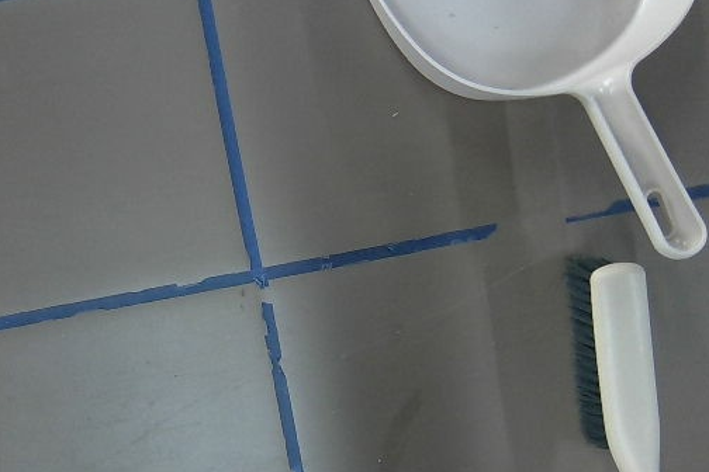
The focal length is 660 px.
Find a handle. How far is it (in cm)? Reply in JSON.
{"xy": [644, 170], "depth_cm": 42.2}
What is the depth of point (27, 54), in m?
0.470
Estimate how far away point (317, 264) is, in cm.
49.3
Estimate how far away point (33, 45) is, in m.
0.469
